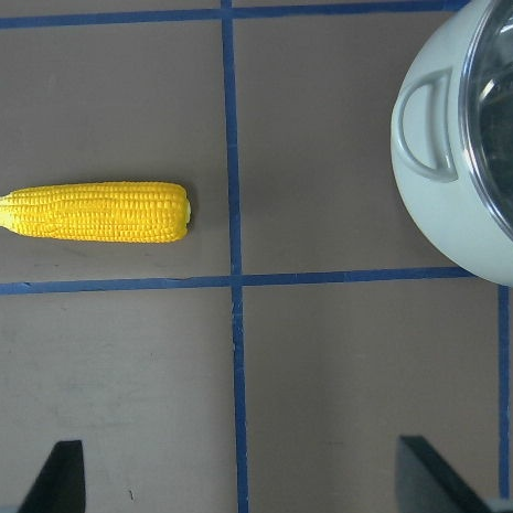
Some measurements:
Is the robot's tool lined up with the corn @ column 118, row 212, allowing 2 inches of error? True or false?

false

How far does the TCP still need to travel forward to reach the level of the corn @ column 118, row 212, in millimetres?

266 millimetres

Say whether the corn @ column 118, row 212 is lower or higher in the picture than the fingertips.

higher

